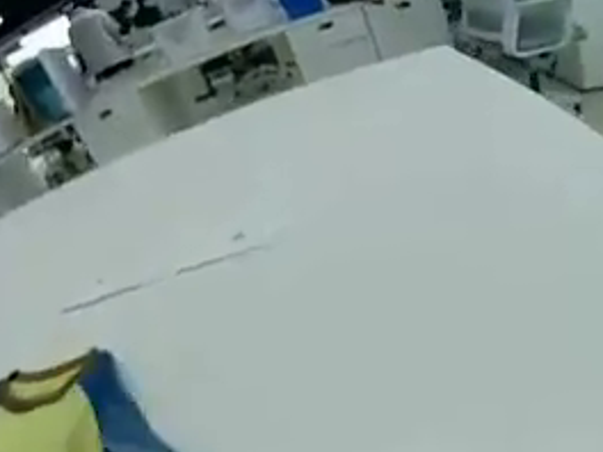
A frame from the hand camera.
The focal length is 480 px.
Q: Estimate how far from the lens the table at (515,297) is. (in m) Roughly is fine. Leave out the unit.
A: 0.35
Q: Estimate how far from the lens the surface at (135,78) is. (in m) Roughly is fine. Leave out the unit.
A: 2.40
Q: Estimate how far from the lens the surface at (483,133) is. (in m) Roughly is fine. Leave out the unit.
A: 0.60
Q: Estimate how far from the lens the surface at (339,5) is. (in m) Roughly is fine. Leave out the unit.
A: 2.18
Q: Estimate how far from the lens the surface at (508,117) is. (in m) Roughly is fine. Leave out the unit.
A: 0.62
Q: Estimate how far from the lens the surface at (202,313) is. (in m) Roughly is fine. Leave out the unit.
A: 0.47
